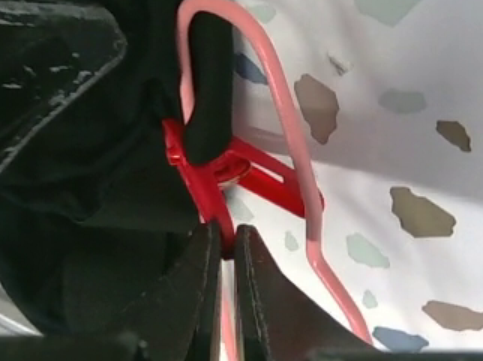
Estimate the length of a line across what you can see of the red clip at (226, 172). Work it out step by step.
True span ≈ 2.4 cm
Endpoints: (190, 193), (265, 151)
Span in the image = √((265 − 190)² + (193 − 151)²) = 86 px
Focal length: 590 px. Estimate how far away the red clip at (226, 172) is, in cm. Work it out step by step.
Depth = focal length × true span / span in the image = 590 × 2.4 / 86 = 16.5 cm
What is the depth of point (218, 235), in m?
0.133
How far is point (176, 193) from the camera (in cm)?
18.5
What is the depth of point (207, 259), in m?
0.114
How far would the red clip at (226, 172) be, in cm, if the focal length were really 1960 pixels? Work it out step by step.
Depth = focal length × true span / span in the image = 1960 × 2.4 / 86 = 54.7 cm
